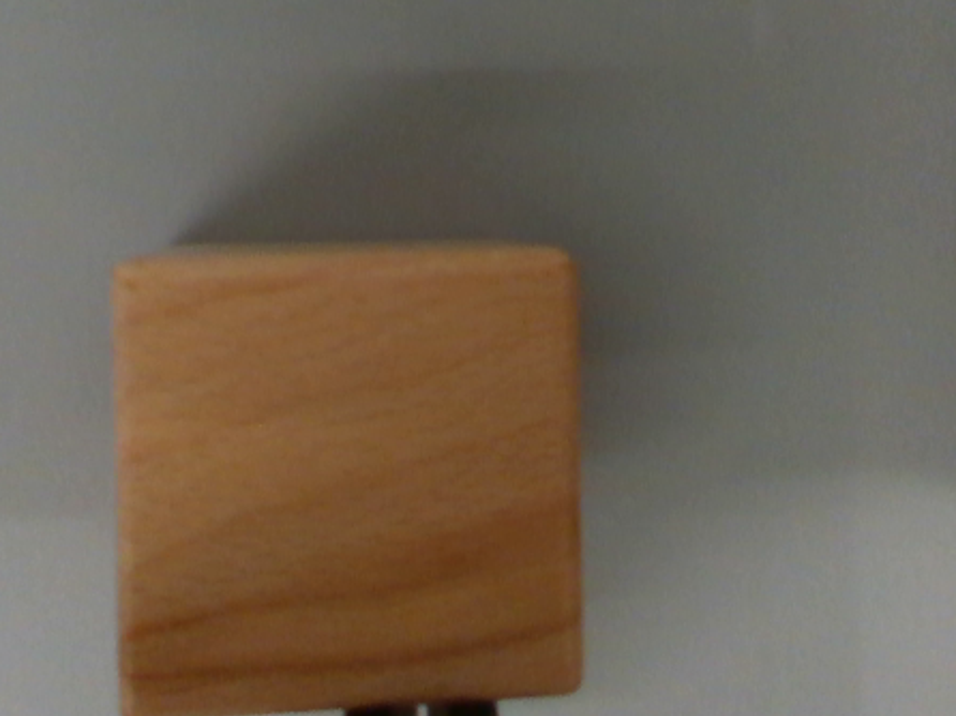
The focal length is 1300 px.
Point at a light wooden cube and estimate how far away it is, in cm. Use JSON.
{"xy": [348, 479], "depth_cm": 11.5}
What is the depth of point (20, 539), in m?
0.16
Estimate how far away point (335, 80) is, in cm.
16.2
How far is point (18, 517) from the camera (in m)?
0.16
